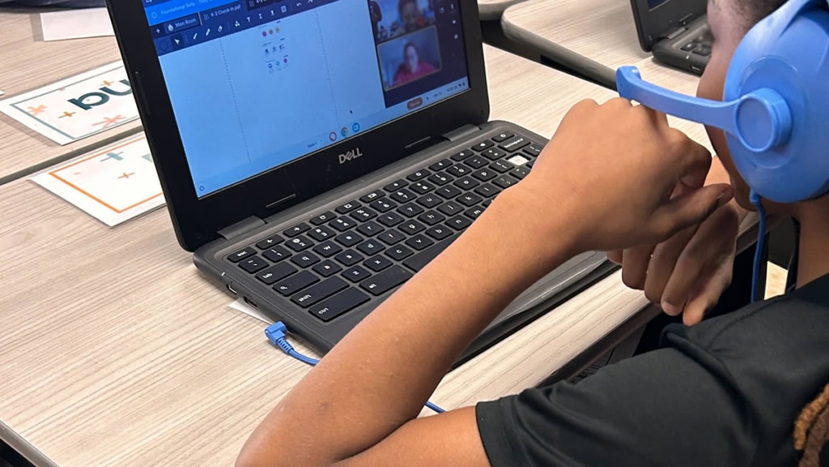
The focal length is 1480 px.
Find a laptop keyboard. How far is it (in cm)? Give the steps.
Location: (386, 229)
Endpoints: (272, 286), (541, 148)
Apparent span = √((541 - 272)² + (286 - 148)²) = 302 px
Actual span ≈ 21.6 cm
Distance = focal length · actual span / apparent span = 1480 · 21.6 / 302 = 105.9 cm
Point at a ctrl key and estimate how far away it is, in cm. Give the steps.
Location: (339, 304)
Endpoints: (312, 314), (367, 295)
Apparent span = √((367 - 312)² + (314 - 295)²) = 58 px
Actual span ≈ 3.8 cm
Distance = focal length · actual span / apparent span = 1480 · 3.8 / 58 = 97.0 cm
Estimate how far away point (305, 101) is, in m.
1.106
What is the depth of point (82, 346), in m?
0.984
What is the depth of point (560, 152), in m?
0.900
